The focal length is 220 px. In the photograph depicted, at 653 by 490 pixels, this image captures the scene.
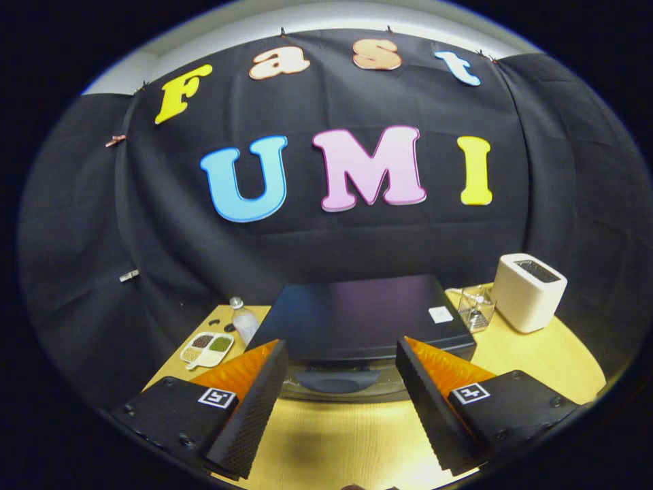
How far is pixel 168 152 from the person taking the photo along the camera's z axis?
2.079 ft

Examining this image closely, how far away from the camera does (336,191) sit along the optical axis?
69.9 cm

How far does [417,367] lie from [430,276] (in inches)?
13.72

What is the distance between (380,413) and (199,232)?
82.4cm

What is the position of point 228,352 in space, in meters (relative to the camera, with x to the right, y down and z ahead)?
(-0.257, 0.314, 0.473)

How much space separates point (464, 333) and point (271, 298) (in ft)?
2.320

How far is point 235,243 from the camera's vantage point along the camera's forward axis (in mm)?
758

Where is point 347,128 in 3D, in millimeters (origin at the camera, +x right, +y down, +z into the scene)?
(62, -434, 632)

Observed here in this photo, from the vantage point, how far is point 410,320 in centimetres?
28.9

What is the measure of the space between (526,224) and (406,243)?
0.631 metres

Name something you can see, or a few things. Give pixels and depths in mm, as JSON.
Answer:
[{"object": "small white label", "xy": [440, 314], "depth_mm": 285}, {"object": "oven", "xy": [360, 316], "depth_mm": 325}, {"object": "square black-and-white coded marker", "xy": [215, 397], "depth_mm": 60}]

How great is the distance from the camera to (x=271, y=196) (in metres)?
0.710

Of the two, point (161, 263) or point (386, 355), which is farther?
point (161, 263)

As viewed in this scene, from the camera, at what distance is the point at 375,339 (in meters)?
0.263

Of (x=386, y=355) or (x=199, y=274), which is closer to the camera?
(x=386, y=355)

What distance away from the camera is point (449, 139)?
2.030 feet

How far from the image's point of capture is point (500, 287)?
467 millimetres

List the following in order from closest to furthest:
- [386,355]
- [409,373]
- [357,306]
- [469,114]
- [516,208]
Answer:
1. [409,373]
2. [386,355]
3. [357,306]
4. [469,114]
5. [516,208]
